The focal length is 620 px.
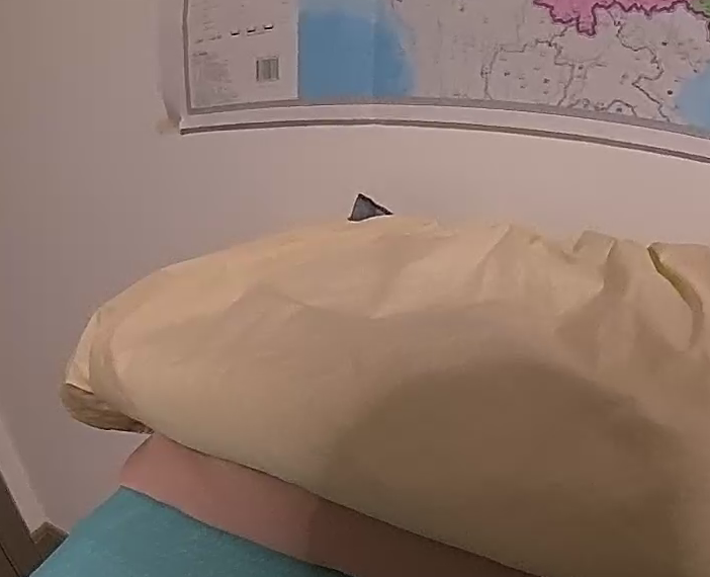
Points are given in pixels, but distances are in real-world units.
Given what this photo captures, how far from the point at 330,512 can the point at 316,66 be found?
35.4 centimetres

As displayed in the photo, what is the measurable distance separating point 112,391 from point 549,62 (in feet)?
1.076

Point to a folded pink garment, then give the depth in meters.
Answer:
(429,565), 0.216 meters

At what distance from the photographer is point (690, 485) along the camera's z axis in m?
0.173

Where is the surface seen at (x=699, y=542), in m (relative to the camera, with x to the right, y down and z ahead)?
(0.111, 0.080, 0.168)

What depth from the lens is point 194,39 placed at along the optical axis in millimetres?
509

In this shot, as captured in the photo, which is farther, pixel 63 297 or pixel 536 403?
pixel 63 297

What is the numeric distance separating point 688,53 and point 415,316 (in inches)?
9.62

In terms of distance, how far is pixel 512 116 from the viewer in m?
0.414

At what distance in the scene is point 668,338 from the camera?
8.56 inches

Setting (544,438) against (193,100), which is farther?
(193,100)

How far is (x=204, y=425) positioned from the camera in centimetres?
27.5

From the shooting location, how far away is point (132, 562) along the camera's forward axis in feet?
0.836

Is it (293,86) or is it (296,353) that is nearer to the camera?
(296,353)

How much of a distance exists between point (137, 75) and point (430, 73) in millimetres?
294

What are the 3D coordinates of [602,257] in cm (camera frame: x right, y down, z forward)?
(12.8, -2.0, 31.4)

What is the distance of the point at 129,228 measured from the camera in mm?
643

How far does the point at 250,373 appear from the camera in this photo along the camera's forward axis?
0.278 m
